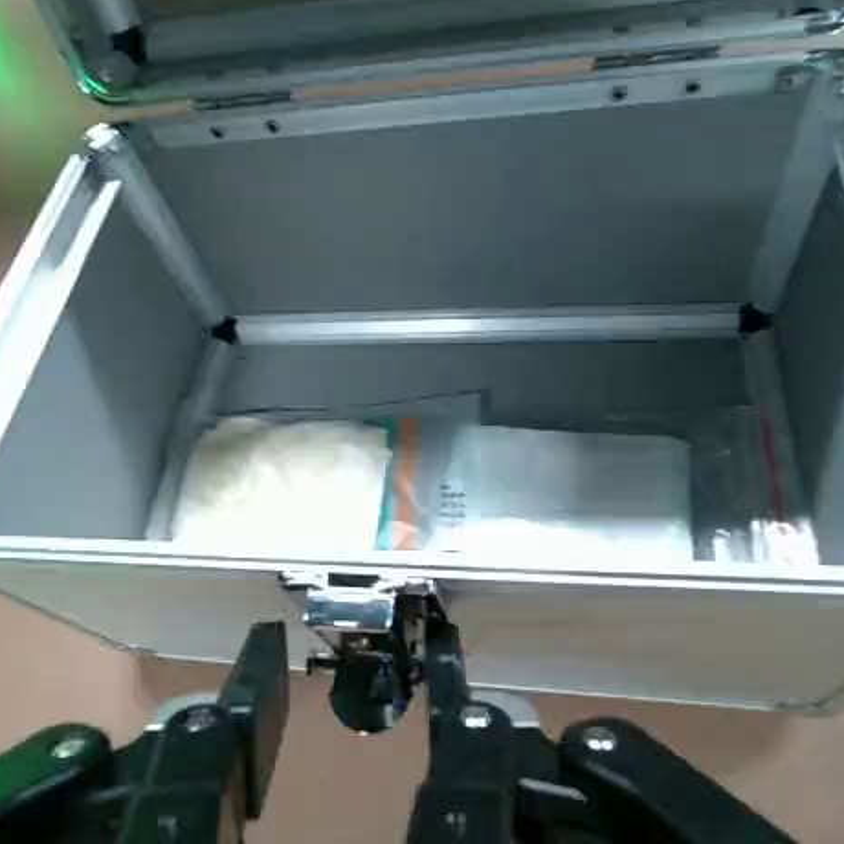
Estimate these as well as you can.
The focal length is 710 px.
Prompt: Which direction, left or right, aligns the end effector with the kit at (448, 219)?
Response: Hmm, right.

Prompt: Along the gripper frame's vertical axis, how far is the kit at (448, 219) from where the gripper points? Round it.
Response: You'd move 0.11 meters up.

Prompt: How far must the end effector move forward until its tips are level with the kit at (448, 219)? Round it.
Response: The kit at (448, 219): 0.12 meters.

